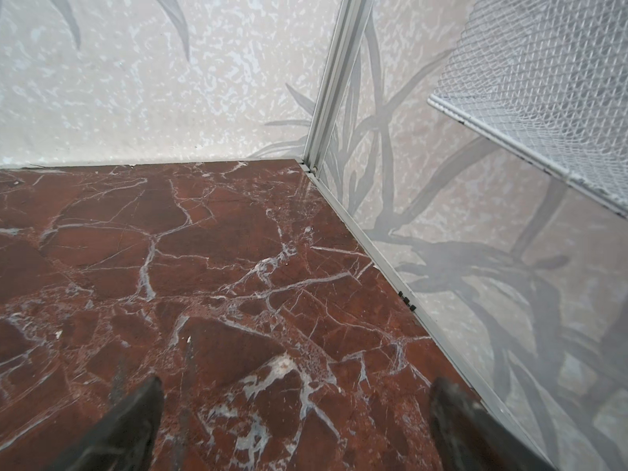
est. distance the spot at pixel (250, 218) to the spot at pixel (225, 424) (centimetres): 22.7
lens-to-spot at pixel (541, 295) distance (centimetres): 29.1
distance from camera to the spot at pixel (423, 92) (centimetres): 36.4
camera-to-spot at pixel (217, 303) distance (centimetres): 26.1
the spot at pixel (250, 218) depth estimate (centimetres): 36.0
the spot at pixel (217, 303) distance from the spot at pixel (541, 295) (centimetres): 33.1
